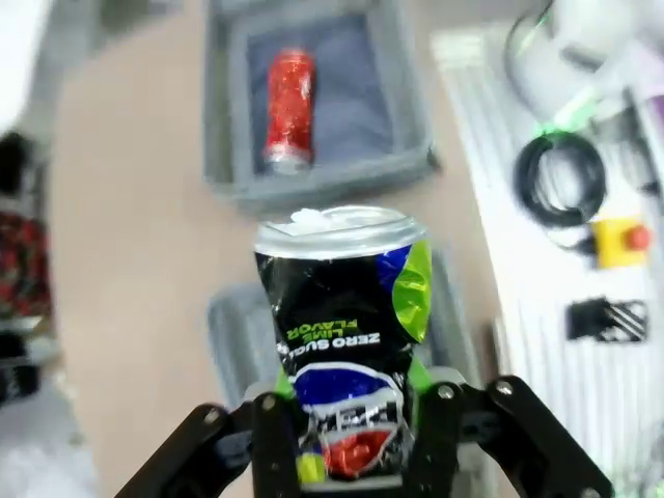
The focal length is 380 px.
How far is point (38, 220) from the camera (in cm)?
87.6
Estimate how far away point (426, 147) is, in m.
0.320
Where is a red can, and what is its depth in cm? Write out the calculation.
Position in the image: (288, 153)
Edge pixels: (269, 111), (312, 111)
Span in the image = 312 - 269 = 43 px
Physical span ≈ 4.7 cm
Depth = focal length * physical span / span in the image = 380 * 4.7 / 43 = 41.5 cm
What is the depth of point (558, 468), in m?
0.069
